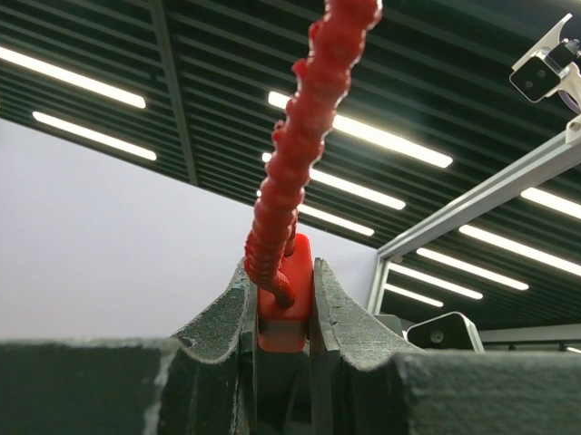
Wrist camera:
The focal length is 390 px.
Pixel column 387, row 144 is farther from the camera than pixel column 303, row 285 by 2.341 metres.
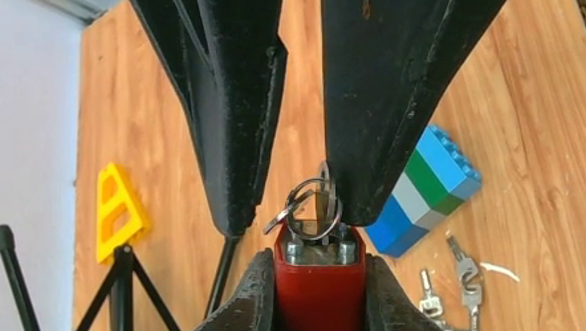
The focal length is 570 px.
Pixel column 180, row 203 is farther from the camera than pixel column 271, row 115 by 0.596 metres.
